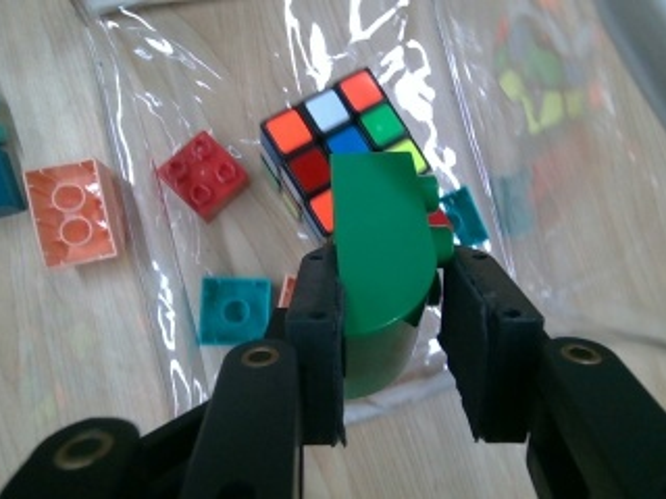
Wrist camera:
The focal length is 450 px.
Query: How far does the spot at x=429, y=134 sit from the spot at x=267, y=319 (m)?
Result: About 0.138 metres
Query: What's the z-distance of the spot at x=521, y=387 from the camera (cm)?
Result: About 7.4 centimetres
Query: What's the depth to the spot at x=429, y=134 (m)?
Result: About 0.258 metres
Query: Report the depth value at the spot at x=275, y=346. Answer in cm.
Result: About 7.3 centimetres
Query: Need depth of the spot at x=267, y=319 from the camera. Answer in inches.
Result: About 8.5 inches
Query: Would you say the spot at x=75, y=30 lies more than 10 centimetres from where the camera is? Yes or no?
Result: Yes
